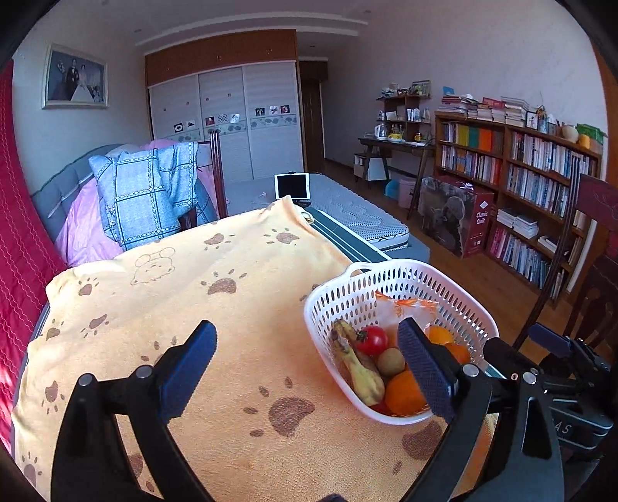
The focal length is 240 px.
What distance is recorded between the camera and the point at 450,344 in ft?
0.592

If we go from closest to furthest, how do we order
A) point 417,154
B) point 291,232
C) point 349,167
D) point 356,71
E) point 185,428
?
point 185,428 → point 291,232 → point 417,154 → point 356,71 → point 349,167

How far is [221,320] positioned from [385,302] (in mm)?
205

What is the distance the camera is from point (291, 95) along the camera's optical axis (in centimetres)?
310.8

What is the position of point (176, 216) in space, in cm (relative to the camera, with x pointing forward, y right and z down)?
(71.2, -44.1, -13.2)

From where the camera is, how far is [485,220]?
1.463m

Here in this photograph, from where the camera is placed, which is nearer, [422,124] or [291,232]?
[291,232]

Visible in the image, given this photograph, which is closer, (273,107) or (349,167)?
(273,107)

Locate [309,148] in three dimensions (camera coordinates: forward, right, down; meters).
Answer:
(5.023, 0.072, -2.430)

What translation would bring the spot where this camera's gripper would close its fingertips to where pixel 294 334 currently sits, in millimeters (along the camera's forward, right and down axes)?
(144, -14, 60)

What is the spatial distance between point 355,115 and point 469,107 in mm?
2476

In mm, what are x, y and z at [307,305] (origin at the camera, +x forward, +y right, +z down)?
(219, 0, 47)

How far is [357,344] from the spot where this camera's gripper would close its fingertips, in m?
0.107

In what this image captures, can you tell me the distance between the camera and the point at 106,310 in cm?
29.4

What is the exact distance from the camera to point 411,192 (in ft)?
7.920

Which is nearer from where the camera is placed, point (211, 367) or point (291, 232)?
point (211, 367)

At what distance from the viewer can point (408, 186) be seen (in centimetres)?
242.0

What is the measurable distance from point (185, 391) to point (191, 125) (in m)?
3.903

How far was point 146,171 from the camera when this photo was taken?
1.864 ft

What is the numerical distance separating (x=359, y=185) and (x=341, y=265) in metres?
3.292

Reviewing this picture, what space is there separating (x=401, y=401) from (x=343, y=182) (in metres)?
3.687

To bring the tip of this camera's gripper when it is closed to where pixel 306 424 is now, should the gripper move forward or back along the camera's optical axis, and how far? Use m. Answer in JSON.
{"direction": "forward", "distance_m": 0.051}

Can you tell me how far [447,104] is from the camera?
5.087 ft

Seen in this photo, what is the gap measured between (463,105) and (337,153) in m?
3.334

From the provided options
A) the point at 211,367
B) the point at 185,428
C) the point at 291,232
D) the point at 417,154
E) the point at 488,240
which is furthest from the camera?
the point at 417,154

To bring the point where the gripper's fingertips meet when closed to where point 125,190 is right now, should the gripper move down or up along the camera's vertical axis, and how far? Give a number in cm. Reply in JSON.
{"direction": "up", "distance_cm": 22.7}

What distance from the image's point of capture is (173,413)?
0.060m
